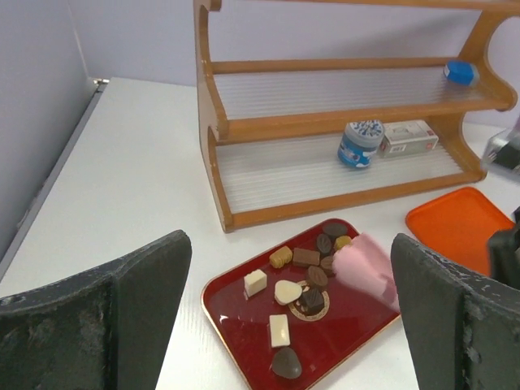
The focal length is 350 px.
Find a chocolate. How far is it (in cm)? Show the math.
Position in the image: (305, 257)
Opposite edges: (292, 256), (318, 260)
Size in the image = √((318 − 292)² + (260 − 256)²) = 26 px
Actual size ≈ 3.5 cm
Distance from the camera = focal length × actual size ÷ size in the image = 350 × 3.5 ÷ 26 = 47.1 cm
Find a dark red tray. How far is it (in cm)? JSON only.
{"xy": [327, 339], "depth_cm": 42.9}
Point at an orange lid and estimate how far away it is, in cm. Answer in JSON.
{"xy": [456, 221], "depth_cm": 59.6}
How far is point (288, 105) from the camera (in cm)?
47.2
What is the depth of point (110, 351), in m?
0.09
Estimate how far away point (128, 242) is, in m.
0.46
